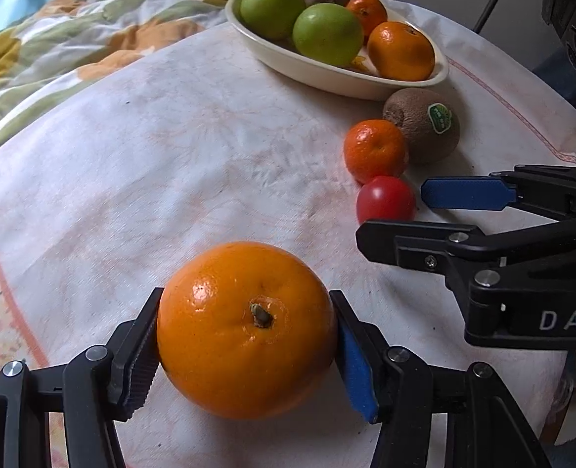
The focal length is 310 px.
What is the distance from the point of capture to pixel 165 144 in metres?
0.16

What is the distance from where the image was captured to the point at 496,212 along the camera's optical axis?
0.18 meters

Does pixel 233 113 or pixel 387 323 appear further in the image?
pixel 233 113

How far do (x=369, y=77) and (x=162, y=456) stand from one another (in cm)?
22.6

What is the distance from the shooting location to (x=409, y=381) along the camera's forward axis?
2.70 inches

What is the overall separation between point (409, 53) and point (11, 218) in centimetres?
29.1

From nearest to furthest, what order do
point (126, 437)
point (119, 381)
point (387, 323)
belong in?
point (119, 381) < point (126, 437) < point (387, 323)

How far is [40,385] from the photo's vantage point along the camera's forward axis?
5.5 centimetres

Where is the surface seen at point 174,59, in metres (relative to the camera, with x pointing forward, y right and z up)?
(0.200, -0.087, 0.139)

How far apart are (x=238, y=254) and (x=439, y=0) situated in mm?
900

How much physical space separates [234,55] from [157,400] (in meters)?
0.24

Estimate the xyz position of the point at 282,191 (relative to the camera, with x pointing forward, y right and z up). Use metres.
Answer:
(0.158, -0.003, 0.022)

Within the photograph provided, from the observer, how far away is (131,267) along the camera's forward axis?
0.13m

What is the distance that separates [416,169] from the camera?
0.19 metres

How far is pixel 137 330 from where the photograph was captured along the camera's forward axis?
0.08 meters

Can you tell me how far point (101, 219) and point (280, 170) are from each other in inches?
3.89

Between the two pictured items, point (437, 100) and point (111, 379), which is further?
point (437, 100)

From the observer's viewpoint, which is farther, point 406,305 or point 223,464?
point 406,305

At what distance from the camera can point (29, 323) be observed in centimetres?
10.1

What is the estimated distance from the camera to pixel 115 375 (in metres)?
0.06

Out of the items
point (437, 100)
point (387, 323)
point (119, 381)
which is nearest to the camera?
point (119, 381)

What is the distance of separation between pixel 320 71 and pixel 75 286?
0.18 meters

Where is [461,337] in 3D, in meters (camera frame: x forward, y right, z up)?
(0.138, 0.094, -0.056)
